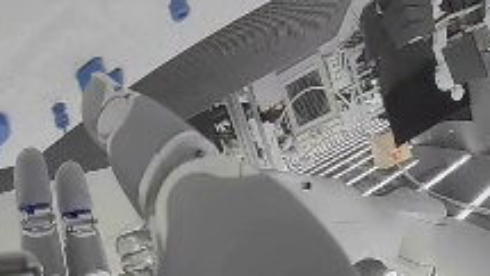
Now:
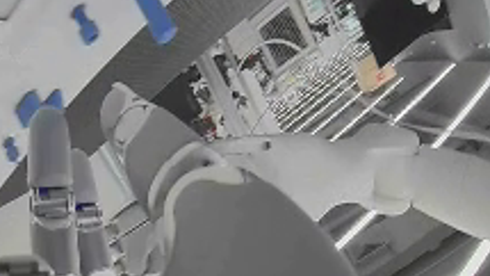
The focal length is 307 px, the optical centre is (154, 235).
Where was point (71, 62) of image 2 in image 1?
[142, 44]
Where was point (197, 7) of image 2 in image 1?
[250, 38]
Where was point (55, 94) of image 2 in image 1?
[118, 72]
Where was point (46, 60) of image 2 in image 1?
[125, 28]
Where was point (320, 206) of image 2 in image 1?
[348, 256]
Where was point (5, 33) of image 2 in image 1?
out of view
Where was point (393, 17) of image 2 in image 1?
[415, 99]
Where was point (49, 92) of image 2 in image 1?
[113, 66]
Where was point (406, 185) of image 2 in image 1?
[430, 253]
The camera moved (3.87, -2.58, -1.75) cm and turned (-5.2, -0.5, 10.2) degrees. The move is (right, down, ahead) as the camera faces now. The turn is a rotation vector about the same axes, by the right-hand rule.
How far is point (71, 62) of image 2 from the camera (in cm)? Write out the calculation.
Same point in image 1: (142, 44)
Lens distortion: too large to triangulate
Depth by eye ≈ 24.1 cm
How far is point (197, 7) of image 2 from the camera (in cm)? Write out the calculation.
Same point in image 1: (250, 38)
Lens distortion: too large to triangulate
Depth by eye ≈ 35.3 cm
